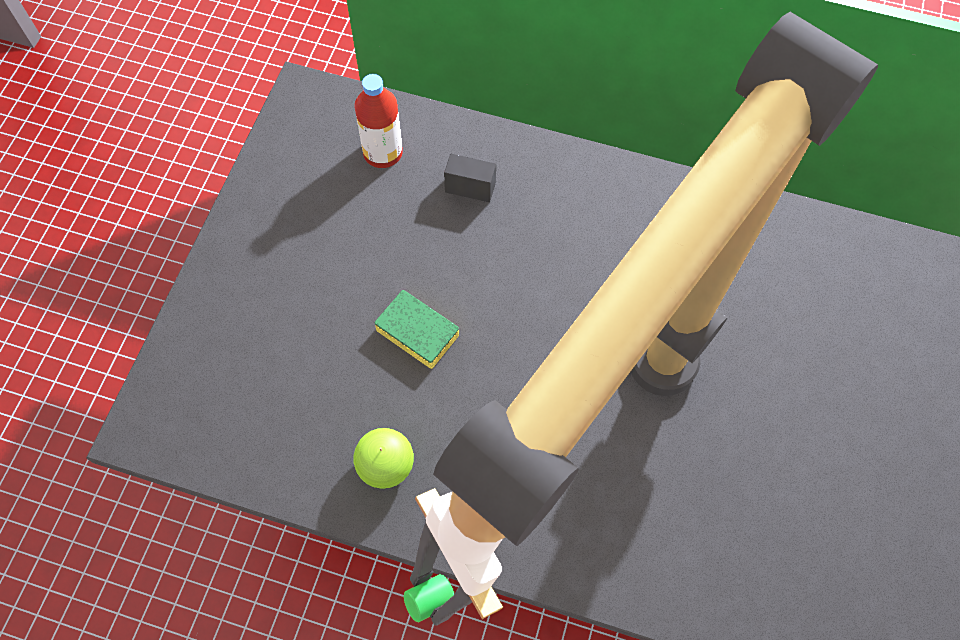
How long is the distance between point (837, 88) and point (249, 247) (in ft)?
3.24

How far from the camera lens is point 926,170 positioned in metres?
1.79

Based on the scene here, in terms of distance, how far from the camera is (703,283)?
1082 millimetres

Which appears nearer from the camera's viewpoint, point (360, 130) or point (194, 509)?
point (360, 130)

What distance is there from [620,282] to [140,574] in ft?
4.86

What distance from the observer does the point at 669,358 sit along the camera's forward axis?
1.30 meters

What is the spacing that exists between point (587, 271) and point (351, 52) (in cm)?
123.6

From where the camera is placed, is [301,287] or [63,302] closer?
[301,287]

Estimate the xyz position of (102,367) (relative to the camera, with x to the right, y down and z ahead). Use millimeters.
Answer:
(-831, 105, 2039)

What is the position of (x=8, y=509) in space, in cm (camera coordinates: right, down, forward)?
(-97.1, 39.0, 190.8)

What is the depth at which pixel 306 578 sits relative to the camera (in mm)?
1856

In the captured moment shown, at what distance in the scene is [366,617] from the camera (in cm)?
182.6

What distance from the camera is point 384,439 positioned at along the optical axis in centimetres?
126.7

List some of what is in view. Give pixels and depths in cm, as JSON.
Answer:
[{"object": "cylinder", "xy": [427, 597], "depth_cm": 92.9}, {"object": "bottle", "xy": [378, 123], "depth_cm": 142.6}]

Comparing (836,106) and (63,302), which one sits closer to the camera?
(836,106)

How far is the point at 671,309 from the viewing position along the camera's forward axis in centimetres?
73.0

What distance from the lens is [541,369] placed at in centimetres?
72.5

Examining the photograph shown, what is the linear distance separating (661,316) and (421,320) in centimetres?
70.4
